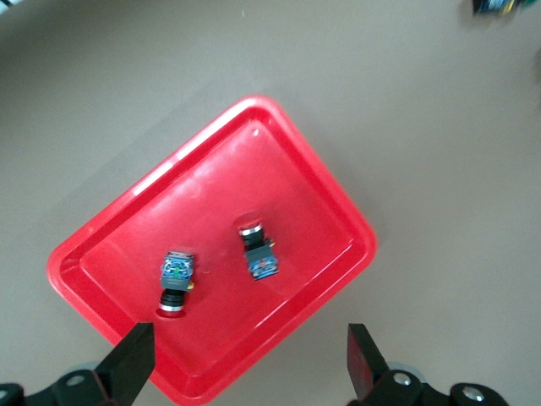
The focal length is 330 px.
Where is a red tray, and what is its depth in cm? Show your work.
Position in the image: (279, 169)
Opposite edges: (110, 343), (326, 167)
Apparent size = sqrt((326 - 110)^2 + (343 - 167)^2) = 279 px
Physical size: about 33.4 cm
Depth = focal length * physical size / apparent size = 330 * 33.4 / 279 = 39.5 cm
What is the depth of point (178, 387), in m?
0.411
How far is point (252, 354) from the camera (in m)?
0.415
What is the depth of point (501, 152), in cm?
47.4
